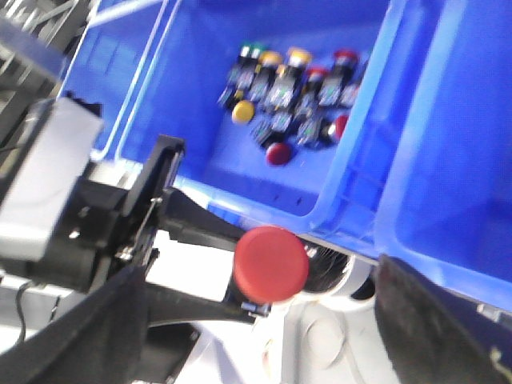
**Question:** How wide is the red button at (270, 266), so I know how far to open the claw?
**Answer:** 36 millimetres

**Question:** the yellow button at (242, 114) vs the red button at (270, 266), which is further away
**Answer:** the yellow button

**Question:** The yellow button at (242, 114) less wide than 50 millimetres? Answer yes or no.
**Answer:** yes

